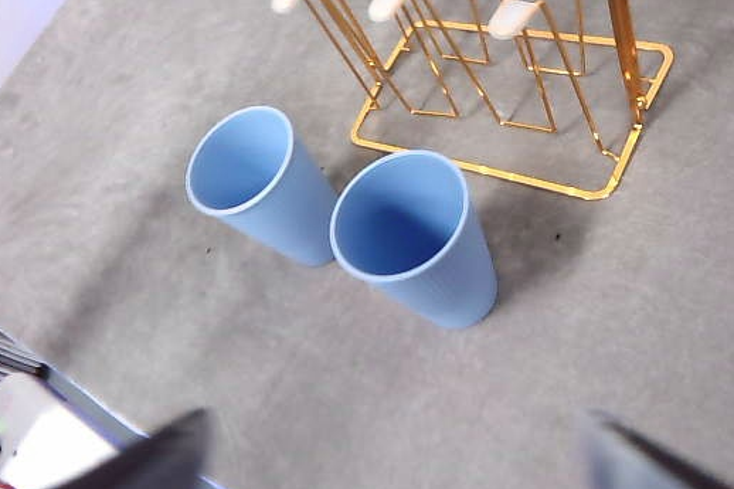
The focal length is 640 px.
* **finger alignment to the rack at pixel 512,91:** Right by 80 millimetres; up by 45 millimetres.
* **end effector to the rack at pixel 512,91 axial:** 402 millimetres.
